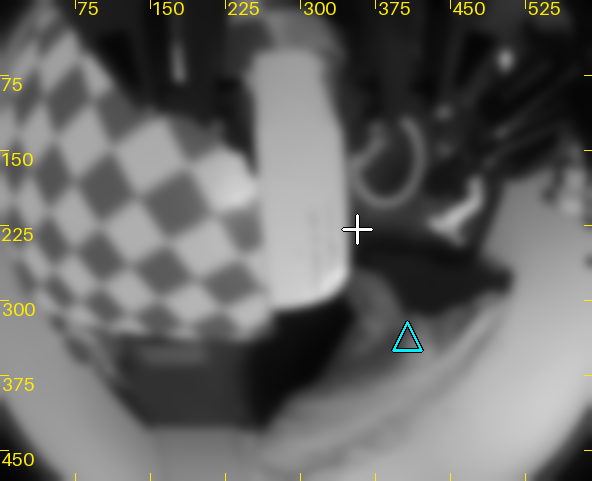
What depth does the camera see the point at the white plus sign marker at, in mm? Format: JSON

{"answer_mm": 950}

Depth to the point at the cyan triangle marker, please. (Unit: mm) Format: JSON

{"answer_mm": 459}

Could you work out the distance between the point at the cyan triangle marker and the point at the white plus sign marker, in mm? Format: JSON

{"answer_mm": 553}

